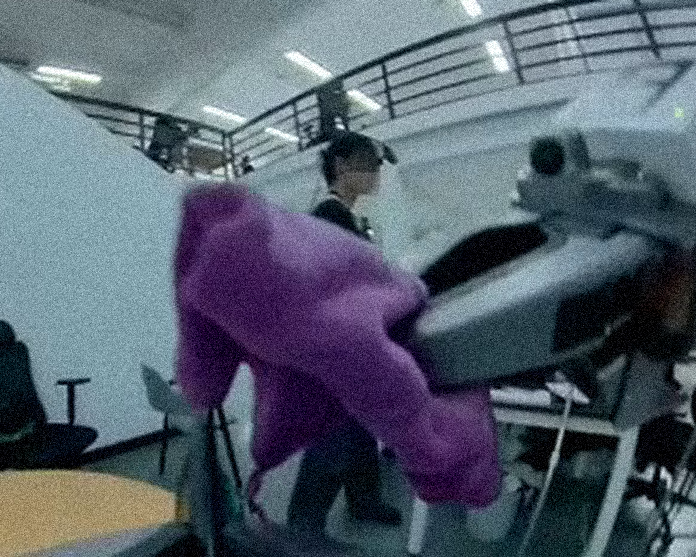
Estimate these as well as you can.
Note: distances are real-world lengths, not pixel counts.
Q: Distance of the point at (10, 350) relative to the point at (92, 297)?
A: 0.67 meters.
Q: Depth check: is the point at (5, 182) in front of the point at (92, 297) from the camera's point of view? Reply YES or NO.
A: YES.
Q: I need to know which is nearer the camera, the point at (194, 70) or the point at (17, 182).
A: The point at (17, 182).
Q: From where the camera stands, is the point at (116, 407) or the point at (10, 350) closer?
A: The point at (10, 350).
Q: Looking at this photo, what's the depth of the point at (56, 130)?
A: 1.84 meters.
